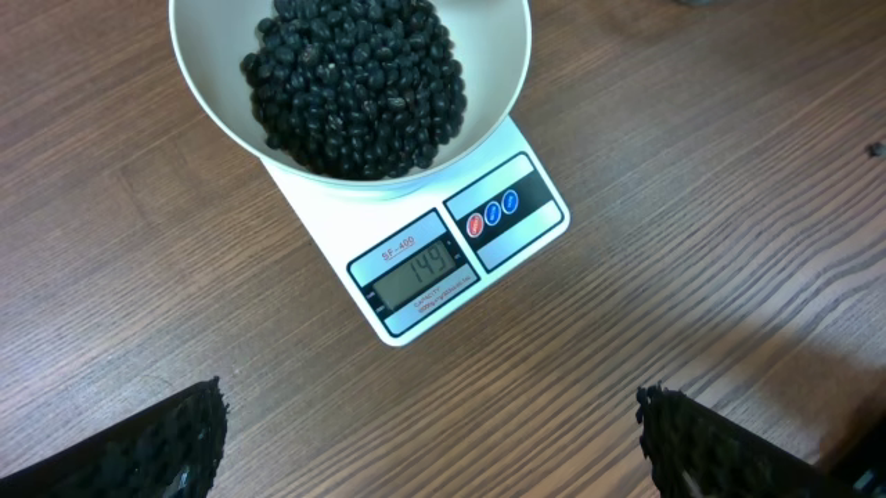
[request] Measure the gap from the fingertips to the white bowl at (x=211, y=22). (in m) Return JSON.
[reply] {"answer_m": 0.227}
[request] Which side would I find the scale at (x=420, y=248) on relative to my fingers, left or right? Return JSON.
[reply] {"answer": "left"}
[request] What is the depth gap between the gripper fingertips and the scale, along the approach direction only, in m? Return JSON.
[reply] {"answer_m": 0.184}
